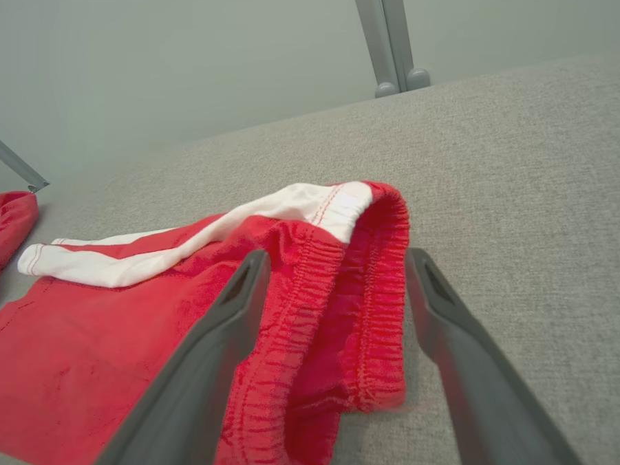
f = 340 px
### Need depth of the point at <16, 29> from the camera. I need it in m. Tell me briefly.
0.617m from the camera.

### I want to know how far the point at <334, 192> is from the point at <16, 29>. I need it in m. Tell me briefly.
Straight line: 0.815m.

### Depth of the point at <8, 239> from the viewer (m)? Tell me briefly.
I'd estimate 0.355m.

